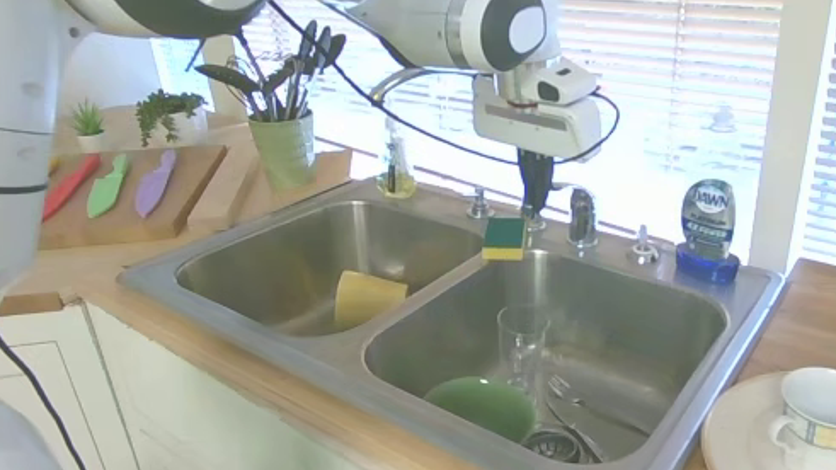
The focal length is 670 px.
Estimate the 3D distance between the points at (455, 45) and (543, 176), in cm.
24.5
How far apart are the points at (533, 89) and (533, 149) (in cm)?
9.3
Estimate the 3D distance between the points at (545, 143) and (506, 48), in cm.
17.2
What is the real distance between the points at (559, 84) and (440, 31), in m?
0.156
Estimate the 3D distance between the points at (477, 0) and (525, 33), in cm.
6.1
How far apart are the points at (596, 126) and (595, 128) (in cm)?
0.4
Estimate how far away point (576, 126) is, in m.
0.788
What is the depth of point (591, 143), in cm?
80.9
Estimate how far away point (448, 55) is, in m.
0.721
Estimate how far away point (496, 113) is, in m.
0.888
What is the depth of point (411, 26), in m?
0.731
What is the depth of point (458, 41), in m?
0.702
